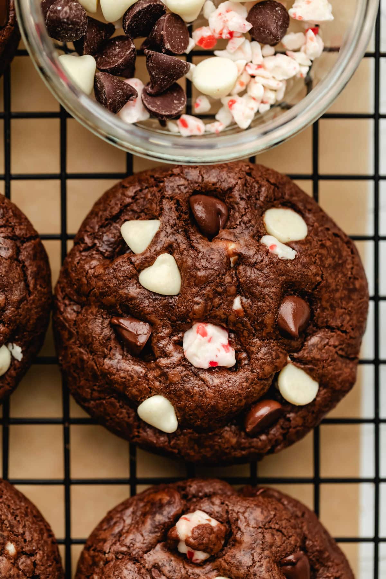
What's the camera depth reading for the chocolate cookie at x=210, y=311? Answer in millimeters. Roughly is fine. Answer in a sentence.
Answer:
The scene depth at the chocolate cookie at x=210, y=311 is 233 mm.
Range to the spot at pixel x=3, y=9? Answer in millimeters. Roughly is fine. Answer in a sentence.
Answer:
The estimated depth of the spot at pixel x=3, y=9 from the camera is 233 mm.
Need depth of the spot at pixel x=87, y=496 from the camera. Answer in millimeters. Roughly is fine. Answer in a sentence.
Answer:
The z-distance from the camera to the spot at pixel x=87, y=496 is 262 mm.
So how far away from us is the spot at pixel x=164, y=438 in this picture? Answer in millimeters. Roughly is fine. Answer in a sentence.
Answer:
The spot at pixel x=164, y=438 is at a depth of 241 mm.
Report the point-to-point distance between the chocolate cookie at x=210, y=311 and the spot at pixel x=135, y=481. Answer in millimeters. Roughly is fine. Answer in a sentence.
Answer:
Taking depth into account, the chocolate cookie at x=210, y=311 and the spot at pixel x=135, y=481 are 63 mm apart.
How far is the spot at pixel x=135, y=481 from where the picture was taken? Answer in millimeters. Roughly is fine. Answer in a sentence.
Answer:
The range from the camera to the spot at pixel x=135, y=481 is 261 mm.
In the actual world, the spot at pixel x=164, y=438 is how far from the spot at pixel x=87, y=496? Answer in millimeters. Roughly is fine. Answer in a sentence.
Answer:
From the spot at pixel x=164, y=438 to the spot at pixel x=87, y=496 it is 39 mm.
